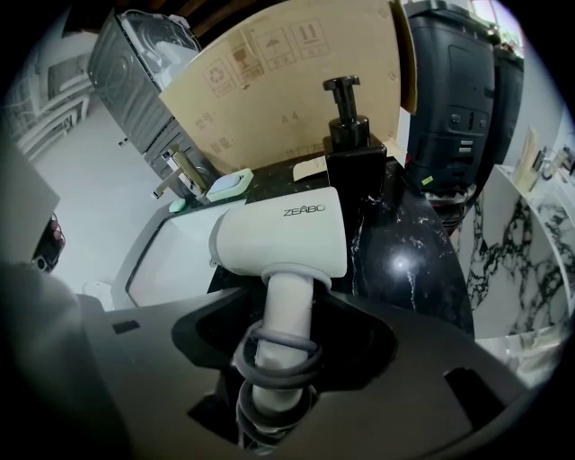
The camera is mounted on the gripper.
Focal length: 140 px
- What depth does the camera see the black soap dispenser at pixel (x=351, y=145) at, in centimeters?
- Approx. 12.5 cm
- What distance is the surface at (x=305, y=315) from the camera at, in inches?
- Approx. 3.1 in
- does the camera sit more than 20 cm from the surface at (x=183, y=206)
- Yes
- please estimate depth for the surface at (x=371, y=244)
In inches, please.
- Approx. 4.9 in
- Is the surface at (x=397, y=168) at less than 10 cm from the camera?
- No
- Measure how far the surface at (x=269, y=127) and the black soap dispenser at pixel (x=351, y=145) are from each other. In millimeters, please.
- Approx. 219 mm
